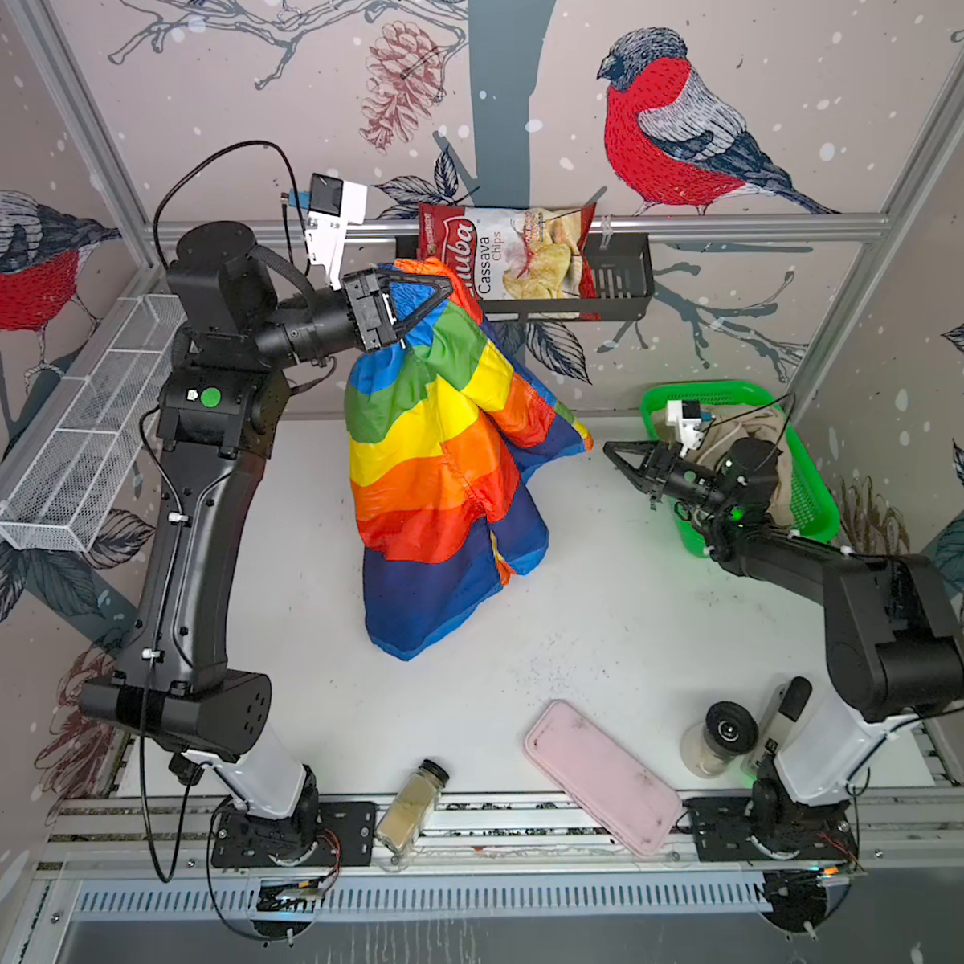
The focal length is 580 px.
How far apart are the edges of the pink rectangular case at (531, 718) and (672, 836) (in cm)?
21.6
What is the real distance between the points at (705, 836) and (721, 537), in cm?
37.6
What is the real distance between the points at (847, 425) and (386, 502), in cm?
88.3
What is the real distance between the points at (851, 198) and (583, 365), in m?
0.527
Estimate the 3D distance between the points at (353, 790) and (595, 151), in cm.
100.3
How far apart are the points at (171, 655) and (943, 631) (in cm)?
62.1
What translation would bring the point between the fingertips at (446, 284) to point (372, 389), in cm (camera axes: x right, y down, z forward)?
-8.5, 8.9, 7.8
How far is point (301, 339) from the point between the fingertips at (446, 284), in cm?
14.7
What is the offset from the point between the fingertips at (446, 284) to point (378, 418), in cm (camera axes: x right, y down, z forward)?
-8.2, 12.0, 10.1
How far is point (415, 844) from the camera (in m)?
0.743
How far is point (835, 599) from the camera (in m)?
0.518
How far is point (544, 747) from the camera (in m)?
0.789
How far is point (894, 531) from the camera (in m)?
0.967
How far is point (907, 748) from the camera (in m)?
0.820
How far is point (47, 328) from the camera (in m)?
0.783
